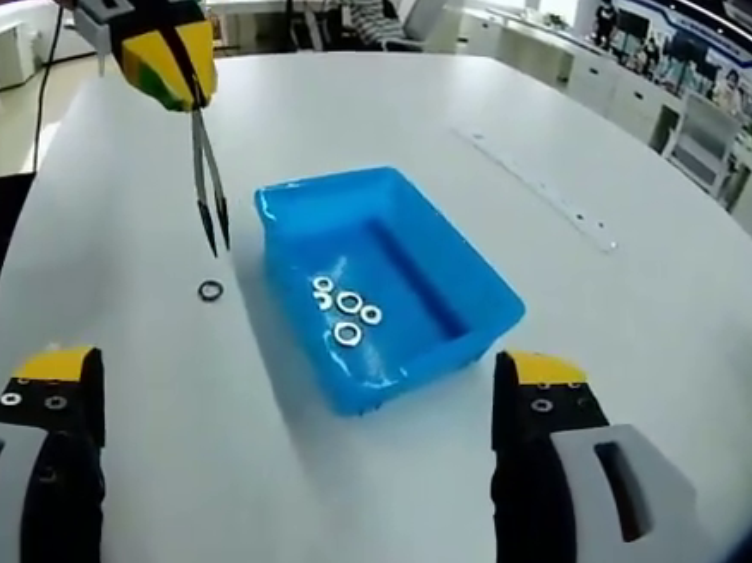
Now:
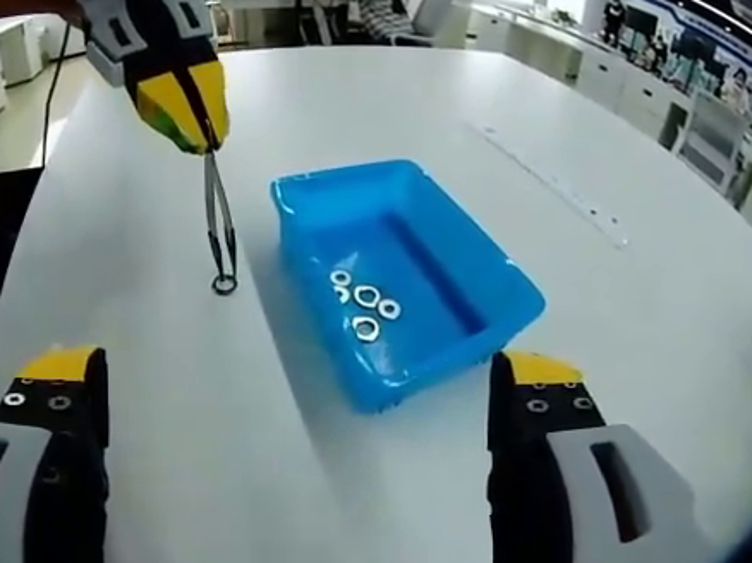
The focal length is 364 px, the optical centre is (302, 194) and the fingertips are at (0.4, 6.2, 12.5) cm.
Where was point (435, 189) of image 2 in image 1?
[417, 197]
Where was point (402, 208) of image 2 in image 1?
[386, 215]
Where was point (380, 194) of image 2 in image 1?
[364, 202]
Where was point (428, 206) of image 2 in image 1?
[411, 214]
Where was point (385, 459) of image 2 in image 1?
[367, 461]
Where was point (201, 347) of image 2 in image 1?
[188, 353]
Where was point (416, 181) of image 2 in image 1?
[400, 188]
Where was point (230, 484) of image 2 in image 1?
[215, 485]
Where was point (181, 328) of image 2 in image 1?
[167, 334]
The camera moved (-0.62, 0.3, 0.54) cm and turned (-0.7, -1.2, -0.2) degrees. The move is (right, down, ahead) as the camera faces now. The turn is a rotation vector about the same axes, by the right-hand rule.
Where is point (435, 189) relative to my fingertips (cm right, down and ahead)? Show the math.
Same point in image 1: (417, 197)
Lens distortion: too large to triangulate
Estimated depth ≈ 26.2 cm
Right of the camera ≈ 10.0 cm
Down from the camera ≈ -0.3 cm
Offset = (right, down, depth) - fingertips = (10.0, -0.3, 26.2) - (0.4, 6.2, 12.5) = (9.6, -6.5, 13.7) cm
Would the fingertips close on that exact spot? no
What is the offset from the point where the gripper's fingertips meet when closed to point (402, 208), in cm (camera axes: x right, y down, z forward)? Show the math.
Same point in image 1: (386, 215)
Lens distortion: small
With the camera's turn undone = (386, 215) rotated by (0.7, 1.2, 0.2) degrees = (394, 211)
Disparity in x = 394 - 402 = -8 px, too small to triangulate
Estimated depth ≈ 30.0 cm
Right of the camera ≈ 8.5 cm
Down from the camera ≈ 1.2 cm
Offset = (right, down, depth) - fingertips = (8.5, 1.2, 30.0) - (0.4, 6.2, 12.5) = (8.1, -5.0, 17.5) cm
Would the fingertips close on that exact spot? no
